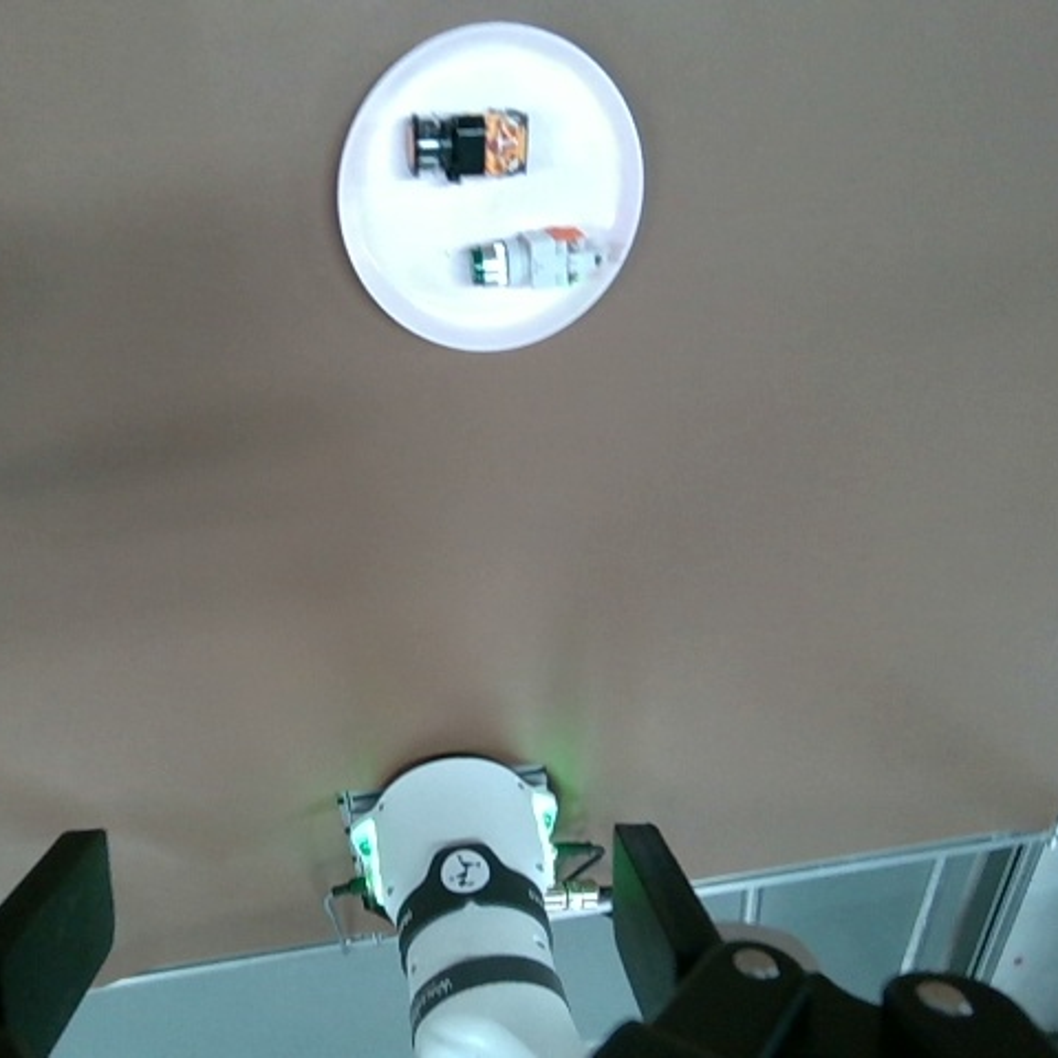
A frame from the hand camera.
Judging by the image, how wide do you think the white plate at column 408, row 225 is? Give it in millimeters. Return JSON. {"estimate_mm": 186}
